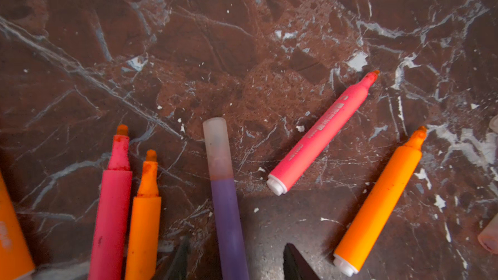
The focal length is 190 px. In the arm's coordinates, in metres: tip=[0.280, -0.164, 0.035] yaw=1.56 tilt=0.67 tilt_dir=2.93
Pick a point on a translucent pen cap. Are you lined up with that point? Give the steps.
Translucent pen cap: at (217, 146)
Spot straight below the gripper: (229, 247)
Offset right in the image ≈ -0.009 m
Offset up in the image ≈ 0.055 m
Image right, in the arm's axes = (cos(yaw), sin(yaw)) = (cos(1.56), sin(1.56)) = (0.011, 1.000)
Image up, in the arm's axes = (-sin(yaw), cos(yaw)) = (-1.000, 0.011)
Move = offset right × image right + offset up × image up = -0.009 × (0.011, 1.000) + 0.055 × (-1.000, 0.011) = (-0.055, -0.008) m
Goal = tip + move = (0.280, -0.164) + (-0.055, -0.008) = (0.225, -0.172) m
Length of the move = √((-0.055)² + (-0.008)²) = 0.056 m
Lined up (within 0.02 m)? 0.056 ≥ 0.02, so no
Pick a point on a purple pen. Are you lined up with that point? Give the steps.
Purple pen: at (229, 227)
Spot straight below the gripper: (229, 247)
Offset right in the image ≈ 0.000 m
Offset up in the image ≈ 0.010 m
Image right, in the arm's axes = (cos(yaw), sin(yaw)) = (cos(1.56), sin(1.56)) = (0.011, 1.000)
Image up, in the arm's axes = (-sin(yaw), cos(yaw)) = (-1.000, 0.011)
Move = offset right × image right + offset up × image up = 0.000 × (0.011, 1.000) + 0.010 × (-1.000, 0.011) = (-0.010, 0.000) m
Goal = tip + move = (0.280, -0.164) + (-0.010, 0.000) = (0.270, -0.164) m
Length of the move = √((-0.010)² + 0.000²) = 0.010 m
Lined up (within 0.02 m)? 0.010 < 0.02, so yes
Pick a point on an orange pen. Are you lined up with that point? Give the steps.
Orange pen: at (142, 227)
Spot straight below the gripper: (229, 247)
Offset right in the image ≈ -0.048 m
Offset up in the image ≈ 0.011 m
Image right, in the arm's axes = (cos(yaw), sin(yaw)) = (cos(1.56), sin(1.56)) = (0.011, 1.000)
Image up, in the arm's axes = (-sin(yaw), cos(yaw)) = (-1.000, 0.011)
Move = offset right × image right + offset up × image up = -0.048 × (0.011, 1.000) + 0.011 × (-1.000, 0.011) = (-0.012, -0.048) m
Goal = tip + move = (0.280, -0.164) + (-0.012, -0.048) = (0.268, -0.212) m
Length of the move = √((-0.012)² + (-0.048)²) = 0.049 m
Lined up (within 0.02 m)? 0.049 ≥ 0.02, so no
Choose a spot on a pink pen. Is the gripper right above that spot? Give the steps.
Pink pen: at (110, 213)
Spot straight below the gripper: (229, 247)
Offset right in the image ≈ -0.065 m
Offset up in the image ≈ 0.019 m
Image right, in the arm's axes = (cos(yaw), sin(yaw)) = (cos(1.56), sin(1.56)) = (0.011, 1.000)
Image up, in the arm's axes = (-sin(yaw), cos(yaw)) = (-1.000, 0.011)
Move = offset right × image right + offset up × image up = -0.065 × (0.011, 1.000) + 0.019 × (-1.000, 0.011) = (-0.020, -0.065) m
Goal = tip + move = (0.280, -0.164) + (-0.020, -0.065) = (0.260, -0.229) m
Length of the move = √((-0.020)² + (-0.065)²) = 0.068 m
Lined up (within 0.02 m)? 0.068 ≥ 0.02, so no
